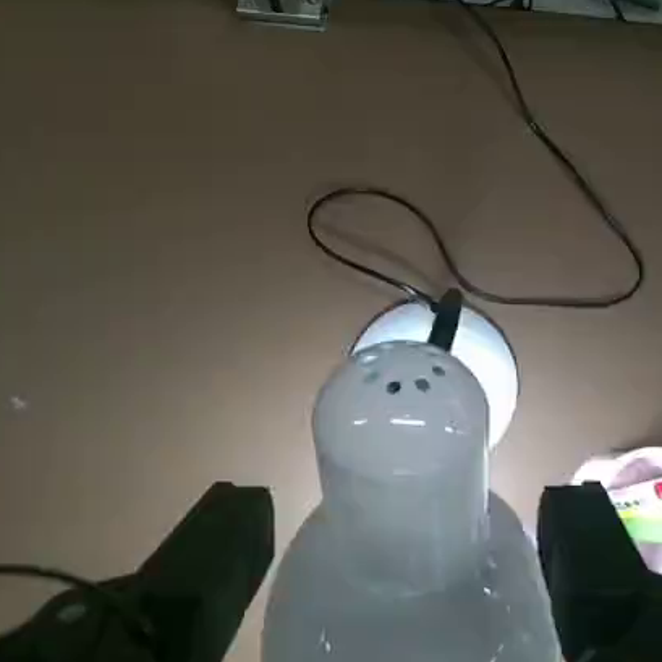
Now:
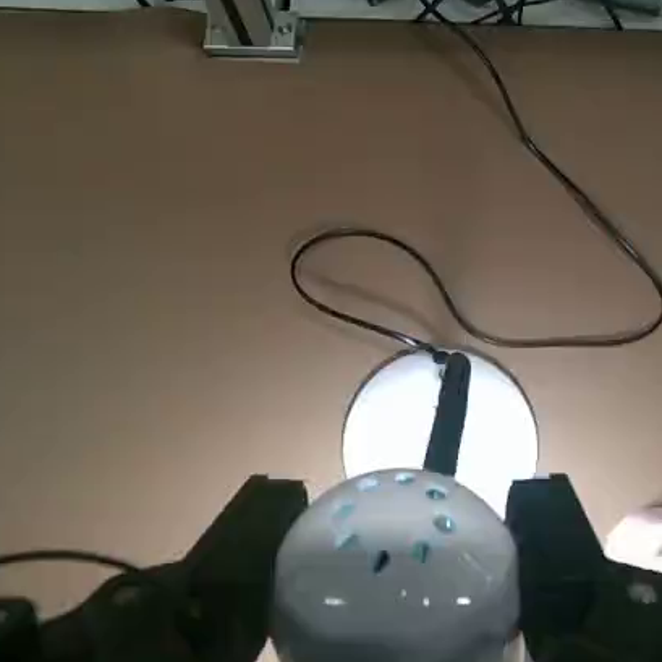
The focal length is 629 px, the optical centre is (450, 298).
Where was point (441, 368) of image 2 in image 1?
[435, 315]
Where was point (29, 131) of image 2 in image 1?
[73, 78]
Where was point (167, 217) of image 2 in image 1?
[197, 166]
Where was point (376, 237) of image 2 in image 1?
[386, 196]
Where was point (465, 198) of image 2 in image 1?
[468, 167]
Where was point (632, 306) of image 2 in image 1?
[610, 273]
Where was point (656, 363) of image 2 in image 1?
[628, 326]
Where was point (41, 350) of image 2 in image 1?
[78, 278]
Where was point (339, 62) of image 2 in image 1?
[360, 33]
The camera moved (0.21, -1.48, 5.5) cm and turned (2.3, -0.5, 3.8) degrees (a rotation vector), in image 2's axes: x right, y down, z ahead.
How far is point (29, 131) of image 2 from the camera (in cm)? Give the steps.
Same point in image 1: (73, 78)
Lens distortion: small
With the camera's turn undone = (73, 78) rotated by (-2.3, 0.5, -3.8) degrees = (72, 132)
Parallax in x = 72 - 29 = 43 px
Pixels from centre = 72 - 450 = -378 px
Depth = (focal length * move right - pixels from centre * move ahead) / parallax = (629 * 0.21 - (-378) * 5.5) / 43 = (132.09 - (-2079)) / 43 = 2211.09 / 43 = 51.4 cm
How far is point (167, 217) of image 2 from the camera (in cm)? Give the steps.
Same point in image 1: (197, 166)
Lens distortion: small
With the camera's turn undone = (197, 166) rotated by (-2.3, 0.5, -3.8) degrees = (198, 209)
Parallax in x = 198 - 167 = 31 px
Pixels from centre = 198 - 450 = -252 px
Depth = (focal length * move right - pixels from centre * move ahead) / parallax = (629 * 0.21 - (-252) * 5.5) / 31 = (132.09 - (-1386)) / 31 = 1518.09 / 31 = 49.0 cm
